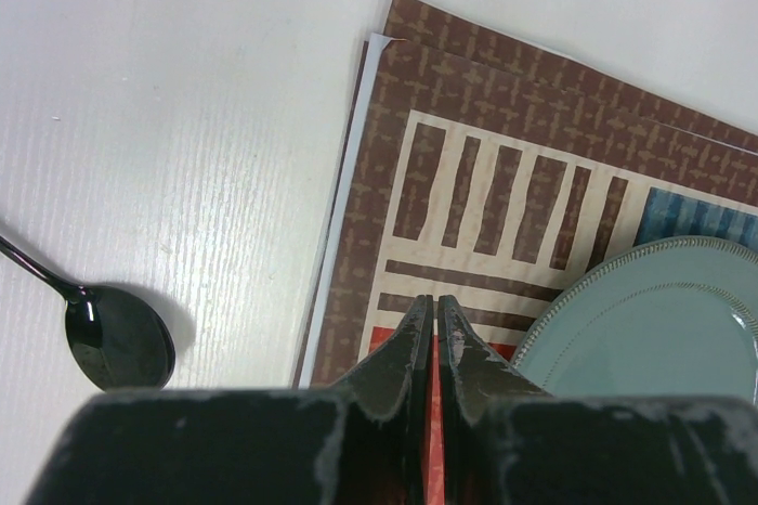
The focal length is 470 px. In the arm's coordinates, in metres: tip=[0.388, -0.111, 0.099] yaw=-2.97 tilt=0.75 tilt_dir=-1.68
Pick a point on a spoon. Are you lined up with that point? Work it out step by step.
Spoon: at (119, 341)
Going straight down, the gripper lands at: (394, 256)
Offset right in the image ≈ -0.120 m
Offset up in the image ≈ -0.028 m
Image right, in the arm's axes = (cos(yaw), sin(yaw)) = (cos(-2.97), sin(-2.97)) = (-0.985, -0.171)
Image up, in the arm's axes = (-sin(yaw), cos(yaw)) = (0.171, -0.985)
Move = offset right × image right + offset up × image up = -0.120 × (-0.985, -0.171) + (-0.028) × (0.171, -0.985) = (0.113, 0.048) m
New position = tip + move = (0.388, -0.111) + (0.113, 0.048) = (0.501, -0.063) m
Length of the move = √(0.113² + 0.048²) = 0.123 m
Lined up (within 0.02 m)? 0.123 ≥ 0.02, so no
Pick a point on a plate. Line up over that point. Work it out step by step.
Plate: at (681, 321)
Going straight down, the gripper lands at: (394, 256)
Offset right in the image ≈ 0.168 m
Offset up in the image ≈ -0.046 m
Image right, in the arm's axes = (cos(yaw), sin(yaw)) = (cos(-2.97), sin(-2.97)) = (-0.985, -0.171)
Image up, in the arm's axes = (-sin(yaw), cos(yaw)) = (0.171, -0.985)
Move = offset right × image right + offset up × image up = 0.168 × (-0.985, -0.171) + (-0.046) × (0.171, -0.985) = (-0.173, 0.017) m
New position = tip + move = (0.388, -0.111) + (-0.173, 0.017) = (0.215, -0.094) m
Length of the move = √((-0.173)² + 0.017²) = 0.174 m
Already lined up (within 0.02 m)? 0.174 ≥ 0.02, so no
